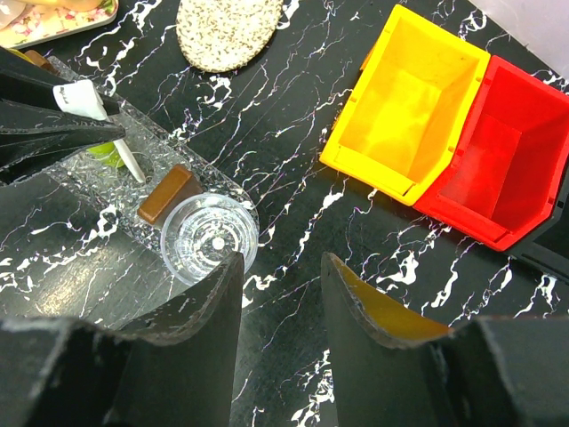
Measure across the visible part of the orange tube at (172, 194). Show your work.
Real size ≈ 5.9 cm
Opposite edges: (146, 221), (193, 174)
Size in the image = √((193 - 146)² + (221 - 174)²) = 66 px
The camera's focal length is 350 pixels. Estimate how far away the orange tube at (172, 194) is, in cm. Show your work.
Distance = focal length × real size / size in the image = 350 × 5.9 / 66 = 31.3 cm
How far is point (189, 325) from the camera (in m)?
0.075
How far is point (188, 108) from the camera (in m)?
0.410
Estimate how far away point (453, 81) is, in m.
0.425
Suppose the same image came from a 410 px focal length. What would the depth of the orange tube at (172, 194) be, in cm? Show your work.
Distance = focal length × real size / size in the image = 410 × 5.9 / 66 = 36.7 cm
